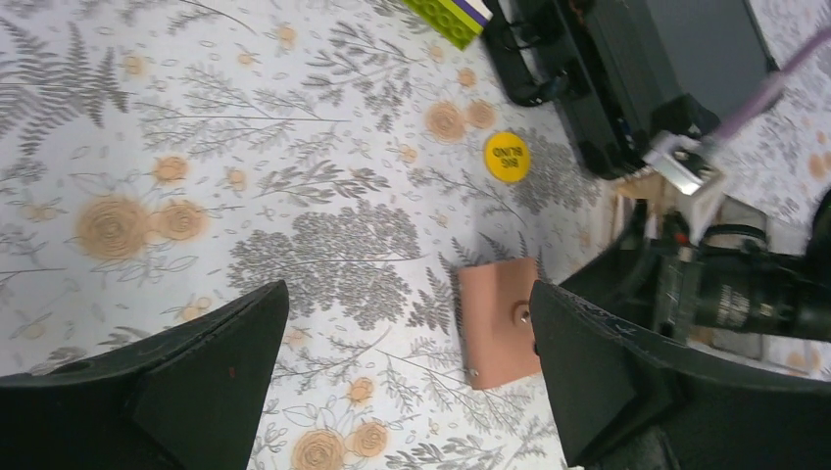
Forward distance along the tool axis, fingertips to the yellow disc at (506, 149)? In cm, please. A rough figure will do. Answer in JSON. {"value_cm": 25}
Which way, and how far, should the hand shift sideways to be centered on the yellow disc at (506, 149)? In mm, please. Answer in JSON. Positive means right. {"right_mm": 88}
